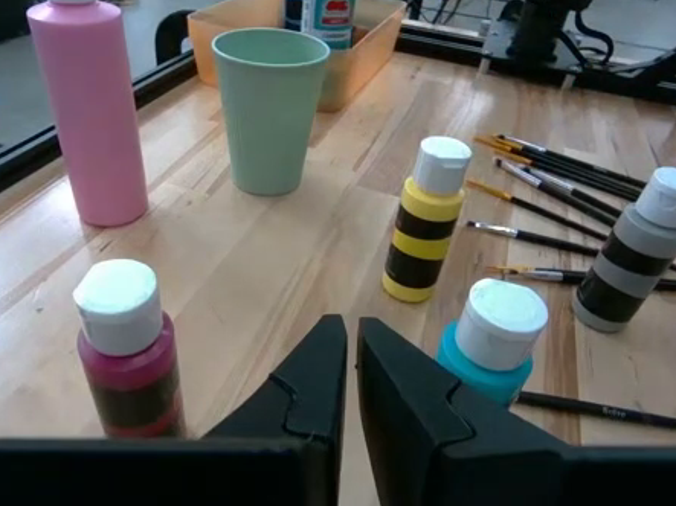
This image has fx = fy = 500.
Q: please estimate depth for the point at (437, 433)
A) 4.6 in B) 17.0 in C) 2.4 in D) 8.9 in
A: C
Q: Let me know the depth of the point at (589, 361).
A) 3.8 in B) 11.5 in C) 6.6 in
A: B
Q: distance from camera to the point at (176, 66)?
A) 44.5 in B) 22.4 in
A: B
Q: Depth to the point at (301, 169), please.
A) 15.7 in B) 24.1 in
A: A
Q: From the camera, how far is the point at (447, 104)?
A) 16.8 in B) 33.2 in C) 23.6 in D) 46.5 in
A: C
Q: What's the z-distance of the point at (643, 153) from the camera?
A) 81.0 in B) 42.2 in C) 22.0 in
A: C
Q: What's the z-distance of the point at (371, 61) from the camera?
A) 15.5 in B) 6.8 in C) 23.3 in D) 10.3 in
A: C
